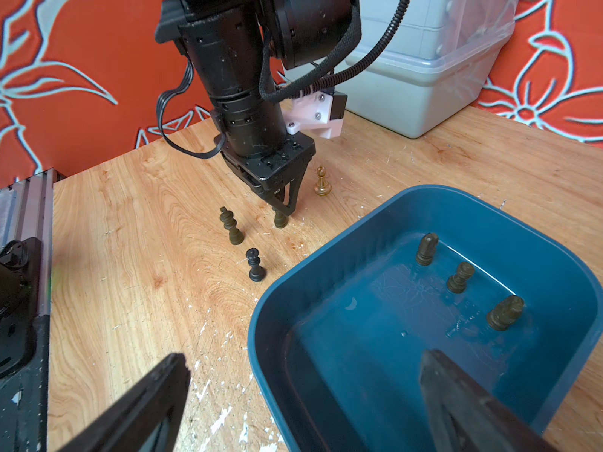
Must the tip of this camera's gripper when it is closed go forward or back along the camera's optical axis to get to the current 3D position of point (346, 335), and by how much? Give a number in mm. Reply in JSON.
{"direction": "forward", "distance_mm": 148}

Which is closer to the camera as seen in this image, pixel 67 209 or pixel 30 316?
pixel 30 316

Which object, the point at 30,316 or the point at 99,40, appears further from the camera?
the point at 99,40

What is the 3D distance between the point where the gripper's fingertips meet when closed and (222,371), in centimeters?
18.0

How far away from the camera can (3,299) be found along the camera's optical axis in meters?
0.299

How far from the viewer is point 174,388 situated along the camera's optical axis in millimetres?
88

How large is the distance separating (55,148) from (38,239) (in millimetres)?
226

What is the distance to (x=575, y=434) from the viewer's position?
184 millimetres

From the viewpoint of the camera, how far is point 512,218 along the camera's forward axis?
22.7 cm

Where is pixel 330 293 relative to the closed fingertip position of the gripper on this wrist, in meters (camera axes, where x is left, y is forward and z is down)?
(-0.029, 0.171, 0.018)

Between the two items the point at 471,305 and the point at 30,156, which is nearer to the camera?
the point at 471,305

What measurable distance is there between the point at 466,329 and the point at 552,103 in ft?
1.403

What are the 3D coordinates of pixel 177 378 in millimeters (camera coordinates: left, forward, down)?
(43, 90, 50)

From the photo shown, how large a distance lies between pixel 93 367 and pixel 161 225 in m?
0.180

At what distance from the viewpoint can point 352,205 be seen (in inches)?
14.07

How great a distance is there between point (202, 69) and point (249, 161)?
75mm

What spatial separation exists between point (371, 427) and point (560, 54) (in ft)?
1.827

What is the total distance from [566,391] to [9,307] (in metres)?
0.518

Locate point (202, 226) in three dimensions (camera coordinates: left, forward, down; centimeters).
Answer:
(14.2, 36.7, 0.0)

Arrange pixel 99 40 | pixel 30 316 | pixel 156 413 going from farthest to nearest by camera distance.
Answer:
pixel 99 40, pixel 30 316, pixel 156 413

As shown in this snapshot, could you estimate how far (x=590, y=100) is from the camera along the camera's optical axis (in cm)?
37.8

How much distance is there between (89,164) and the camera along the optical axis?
563mm

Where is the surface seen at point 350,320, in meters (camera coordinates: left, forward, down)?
(-0.049, 0.253, 0.087)

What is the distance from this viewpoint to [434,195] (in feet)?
0.888

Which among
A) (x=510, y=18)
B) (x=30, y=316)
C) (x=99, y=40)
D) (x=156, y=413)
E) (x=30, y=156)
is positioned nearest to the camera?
(x=156, y=413)

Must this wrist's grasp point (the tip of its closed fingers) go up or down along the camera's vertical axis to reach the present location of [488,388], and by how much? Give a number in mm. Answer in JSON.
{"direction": "down", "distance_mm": 73}

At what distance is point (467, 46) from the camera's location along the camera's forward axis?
0.358 m
